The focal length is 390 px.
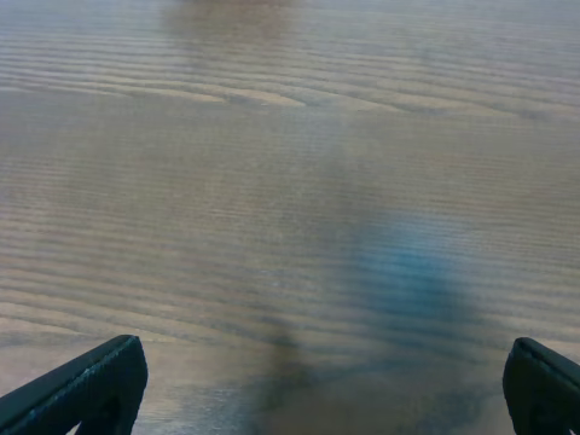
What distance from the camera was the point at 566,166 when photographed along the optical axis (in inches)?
9.86

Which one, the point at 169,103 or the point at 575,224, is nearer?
the point at 575,224

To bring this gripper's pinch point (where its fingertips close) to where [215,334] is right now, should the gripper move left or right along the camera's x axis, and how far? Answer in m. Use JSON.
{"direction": "left", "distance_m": 0.044}

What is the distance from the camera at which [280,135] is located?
0.280 meters

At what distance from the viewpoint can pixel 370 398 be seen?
180 mm

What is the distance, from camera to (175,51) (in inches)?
13.57

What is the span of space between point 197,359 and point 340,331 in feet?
0.235

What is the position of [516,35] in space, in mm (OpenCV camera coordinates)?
(206, -166, 339)

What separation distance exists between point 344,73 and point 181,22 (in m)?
0.166

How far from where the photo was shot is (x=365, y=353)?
19.2cm

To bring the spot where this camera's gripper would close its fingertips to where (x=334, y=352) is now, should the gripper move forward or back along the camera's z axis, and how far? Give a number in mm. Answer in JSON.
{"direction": "forward", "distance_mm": 98}

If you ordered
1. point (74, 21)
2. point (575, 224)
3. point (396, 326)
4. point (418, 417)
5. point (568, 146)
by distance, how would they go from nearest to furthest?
point (418, 417)
point (396, 326)
point (575, 224)
point (568, 146)
point (74, 21)

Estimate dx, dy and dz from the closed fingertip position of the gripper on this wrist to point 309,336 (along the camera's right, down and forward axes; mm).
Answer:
(3, 26, 104)

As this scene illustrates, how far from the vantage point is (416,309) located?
7.97 inches

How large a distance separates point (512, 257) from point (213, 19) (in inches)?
12.89

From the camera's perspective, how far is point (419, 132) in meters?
0.275

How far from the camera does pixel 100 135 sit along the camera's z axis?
0.950ft

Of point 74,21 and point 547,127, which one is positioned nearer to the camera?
point 547,127

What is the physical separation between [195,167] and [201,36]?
156mm

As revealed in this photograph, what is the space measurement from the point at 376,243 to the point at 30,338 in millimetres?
188

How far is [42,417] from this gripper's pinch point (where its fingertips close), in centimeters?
5.5

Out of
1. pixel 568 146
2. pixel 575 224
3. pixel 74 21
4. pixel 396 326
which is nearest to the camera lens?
pixel 396 326

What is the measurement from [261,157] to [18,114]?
19.0 cm

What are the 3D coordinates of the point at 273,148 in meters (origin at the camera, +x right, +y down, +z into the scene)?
(-0.011, -0.048, 0.274)

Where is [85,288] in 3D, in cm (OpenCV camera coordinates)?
(-11.1, 3.9, 22.2)

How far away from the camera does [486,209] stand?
23.4 centimetres

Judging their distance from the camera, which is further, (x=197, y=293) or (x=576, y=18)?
(x=576, y=18)
